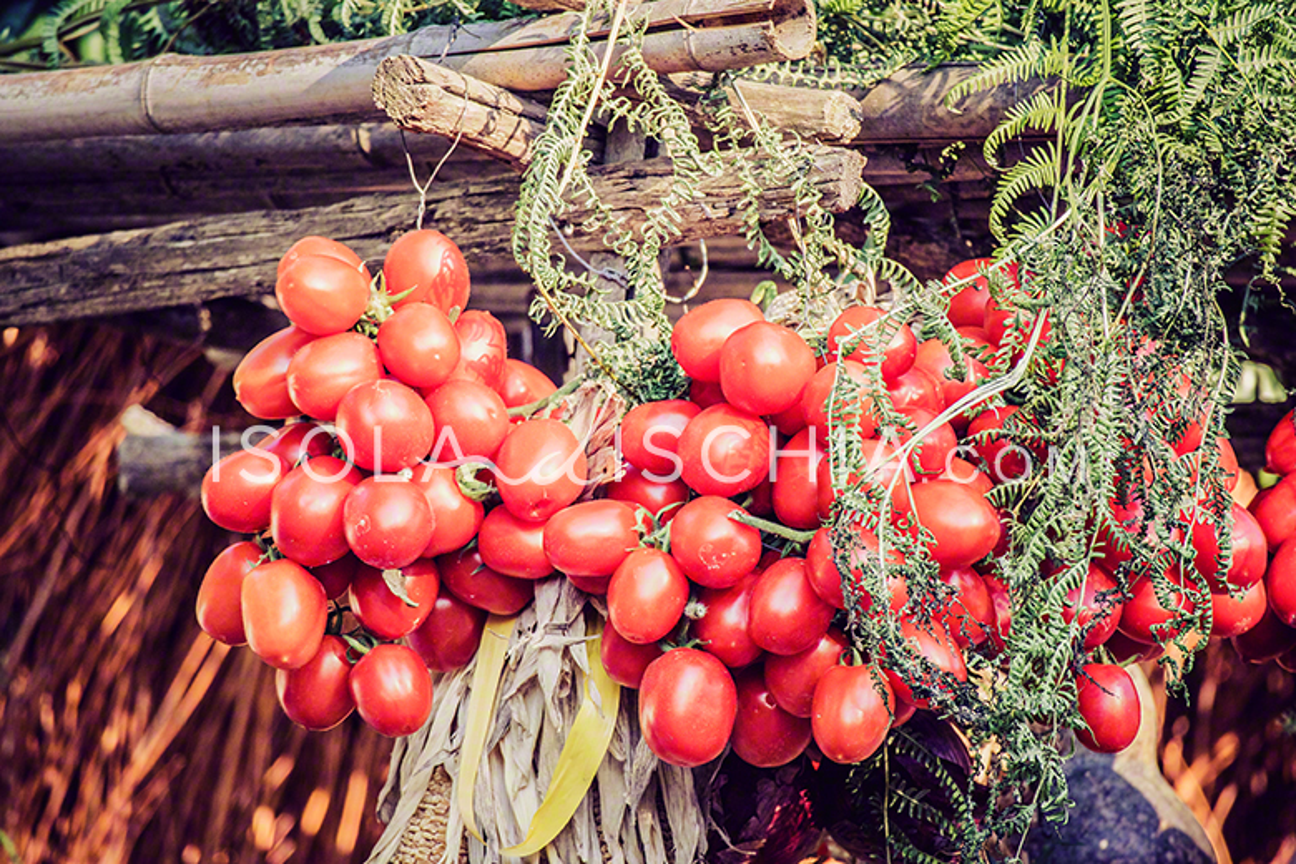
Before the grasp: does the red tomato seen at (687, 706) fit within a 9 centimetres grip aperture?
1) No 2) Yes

2

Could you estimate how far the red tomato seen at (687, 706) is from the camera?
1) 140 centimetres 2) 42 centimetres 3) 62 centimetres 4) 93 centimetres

3

